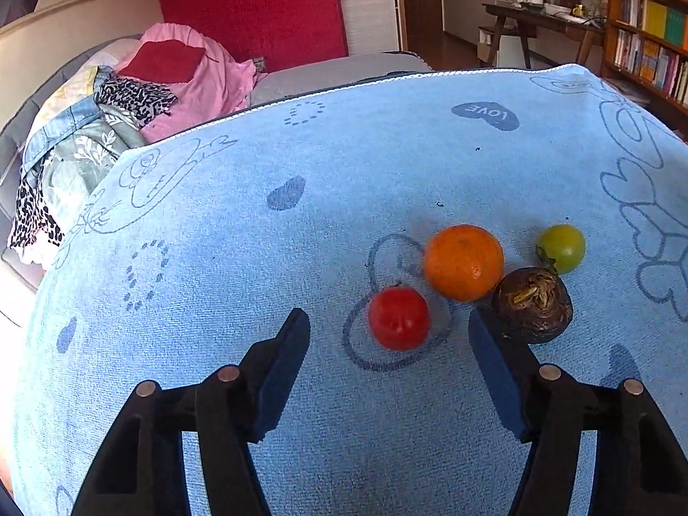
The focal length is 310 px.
depth of the green tomato seen at (562, 248)
Answer in a sentence.
Answer: I'd estimate 0.144 m.
How far does the camera sit from the dark brown fruit? Tell me briefly.
Answer: Depth: 0.122 m.
Would the red tomato seen at (398, 318) make it through a 0.01 m-wide passage?
Answer: No.
So how far away from us is the towel-covered table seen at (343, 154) in this picture? Tell me briefly.
Answer: Looks like 0.255 m.
What's the z-distance of the red tomato seen at (398, 318) from the camera? Answer in a sentence.
Answer: That's 0.125 m.
Estimate the real-world distance between the green tomato seen at (562, 248) and the red tomato seen at (398, 318). Tell me briefly.
Answer: Somewhere around 0.094 m.
